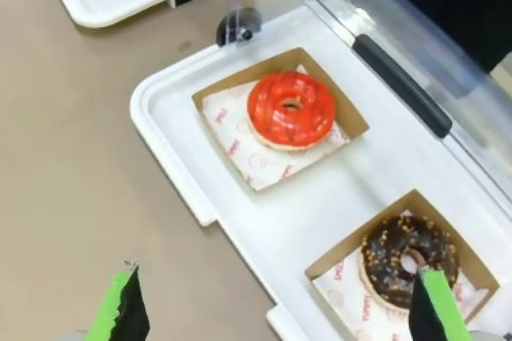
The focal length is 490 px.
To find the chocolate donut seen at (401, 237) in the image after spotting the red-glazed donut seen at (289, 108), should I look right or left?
right
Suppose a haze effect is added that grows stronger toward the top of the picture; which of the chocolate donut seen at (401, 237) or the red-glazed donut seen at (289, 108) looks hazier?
the red-glazed donut
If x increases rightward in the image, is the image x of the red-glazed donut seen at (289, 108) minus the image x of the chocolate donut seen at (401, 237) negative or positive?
negative
